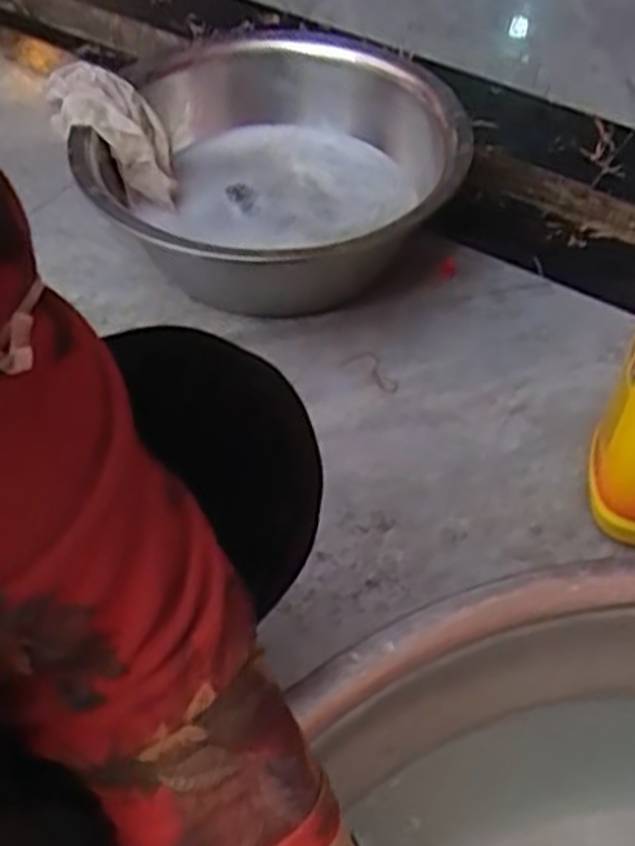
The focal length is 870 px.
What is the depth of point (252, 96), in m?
0.810
